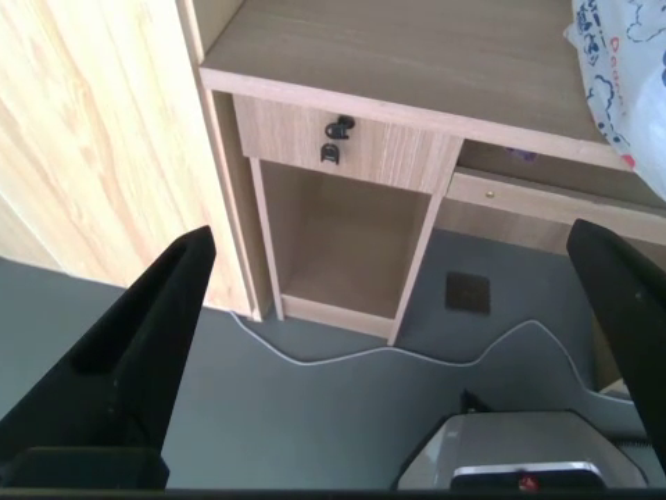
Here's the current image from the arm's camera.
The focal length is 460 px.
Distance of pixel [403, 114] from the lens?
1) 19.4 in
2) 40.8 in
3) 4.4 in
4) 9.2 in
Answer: 1) 19.4 in
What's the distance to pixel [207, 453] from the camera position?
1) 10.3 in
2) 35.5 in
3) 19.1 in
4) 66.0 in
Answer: 2) 35.5 in
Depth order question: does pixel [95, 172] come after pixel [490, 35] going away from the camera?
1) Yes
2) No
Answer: 1) Yes
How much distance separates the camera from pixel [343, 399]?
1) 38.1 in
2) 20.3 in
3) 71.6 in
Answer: 1) 38.1 in
